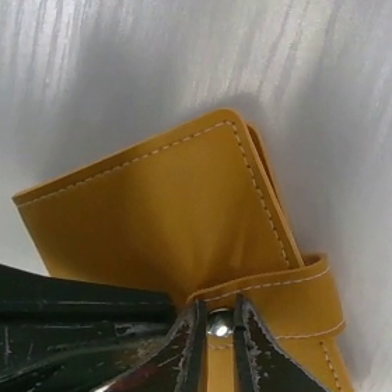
- the card holder at pixel (x=151, y=220) depth estimate: 14.6 centimeters
- the point at (x=258, y=211) depth estimate: 13.8 centimeters
- the point at (x=97, y=84) depth estimate: 15.3 centimeters
- the point at (x=324, y=350) depth estimate: 14.6 centimeters
- the point at (x=225, y=157) depth estimate: 13.7 centimeters
- the point at (x=388, y=116) depth estimate: 13.2 centimeters
- distance between the card holder at pixel (x=151, y=220) and the point at (x=149, y=88): 3.5 centimeters
- camera depth of the point at (x=149, y=88): 14.9 centimeters
